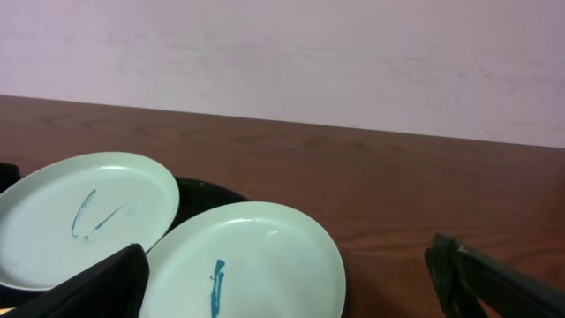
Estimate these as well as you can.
<question>What depth does the camera see point (211,160) at?</question>
<answer>It's 46.8 cm away.</answer>
<question>Give me the range from the camera to point (202,65).</question>
<answer>Around 55.9 cm.</answer>
<question>From where this photo was taken, how far away is point (186,49)?</question>
<answer>Roughly 54.6 cm from the viewpoint.</answer>
<question>Please compare point (401,222) and point (437,166) and say which is nearer to the camera.</question>
<answer>Point (401,222), it seems.</answer>
<question>So is point (501,250) further from the camera than 10 cm, would you say? Answer yes or no.</question>
<answer>Yes.</answer>
<question>How far is point (437,166) away from point (401,222)?</question>
<answer>Around 18.7 cm, point to point.</answer>
<question>Checking: how far is point (501,250) from point (211,160)?</question>
<answer>The distance is about 41.0 cm.</answer>
